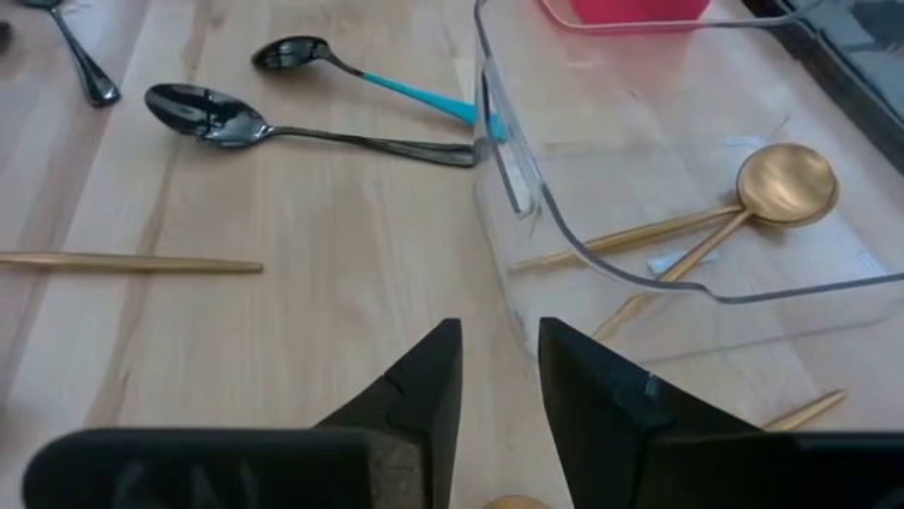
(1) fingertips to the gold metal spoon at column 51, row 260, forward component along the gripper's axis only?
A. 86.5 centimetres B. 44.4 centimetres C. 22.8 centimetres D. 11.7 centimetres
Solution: D
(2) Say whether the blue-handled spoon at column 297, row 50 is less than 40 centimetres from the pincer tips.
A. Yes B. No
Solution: A
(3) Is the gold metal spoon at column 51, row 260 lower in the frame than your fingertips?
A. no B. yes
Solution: A
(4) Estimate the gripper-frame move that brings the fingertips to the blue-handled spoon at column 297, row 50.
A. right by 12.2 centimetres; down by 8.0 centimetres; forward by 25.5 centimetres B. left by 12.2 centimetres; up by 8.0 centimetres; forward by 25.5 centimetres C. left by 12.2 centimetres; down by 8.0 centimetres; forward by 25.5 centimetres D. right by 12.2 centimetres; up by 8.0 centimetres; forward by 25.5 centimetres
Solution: B
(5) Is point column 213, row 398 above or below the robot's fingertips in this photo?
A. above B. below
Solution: B
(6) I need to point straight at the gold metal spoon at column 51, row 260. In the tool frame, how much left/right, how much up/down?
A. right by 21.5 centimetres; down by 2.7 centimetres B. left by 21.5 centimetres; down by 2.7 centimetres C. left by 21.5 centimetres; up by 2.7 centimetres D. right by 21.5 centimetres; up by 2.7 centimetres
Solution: B
